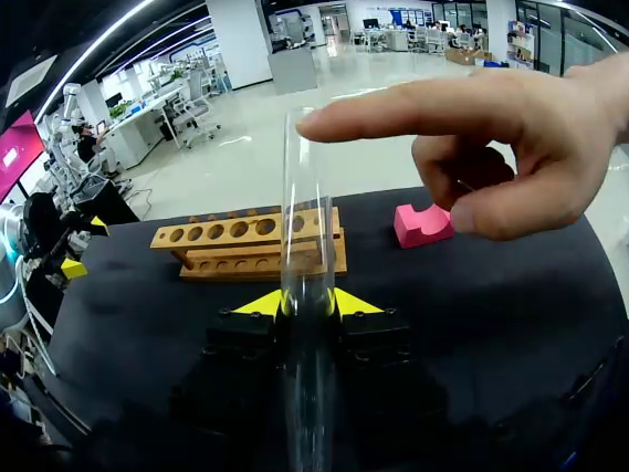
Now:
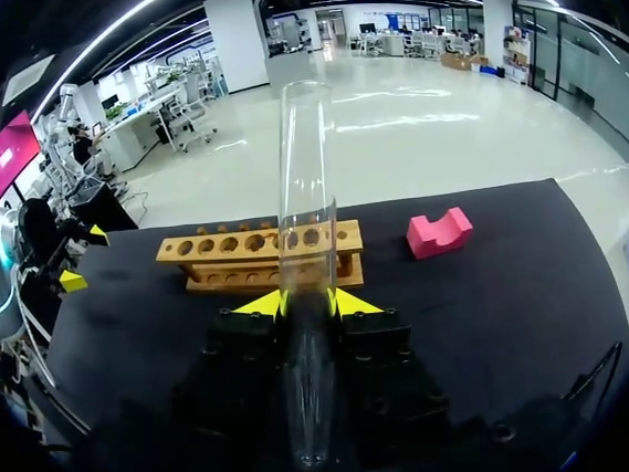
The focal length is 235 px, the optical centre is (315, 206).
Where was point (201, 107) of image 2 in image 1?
[205, 104]
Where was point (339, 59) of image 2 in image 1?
[343, 54]
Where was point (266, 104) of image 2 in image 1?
[270, 99]
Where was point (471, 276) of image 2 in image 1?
[458, 267]
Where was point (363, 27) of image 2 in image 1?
[366, 22]
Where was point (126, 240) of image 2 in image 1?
[126, 232]
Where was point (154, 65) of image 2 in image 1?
[157, 63]
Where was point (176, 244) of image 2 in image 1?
[169, 232]
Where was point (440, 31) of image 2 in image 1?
[444, 26]
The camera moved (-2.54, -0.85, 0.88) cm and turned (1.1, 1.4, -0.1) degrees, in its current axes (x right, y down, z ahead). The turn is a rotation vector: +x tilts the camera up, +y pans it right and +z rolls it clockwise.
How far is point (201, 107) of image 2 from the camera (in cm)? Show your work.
In image 1: (205, 104)
Lens distortion: too large to triangulate
Estimated depth ≈ 261.6 cm
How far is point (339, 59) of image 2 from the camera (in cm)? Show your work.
In image 1: (343, 54)
Lens distortion: too large to triangulate
Estimated depth ≈ 529.4 cm
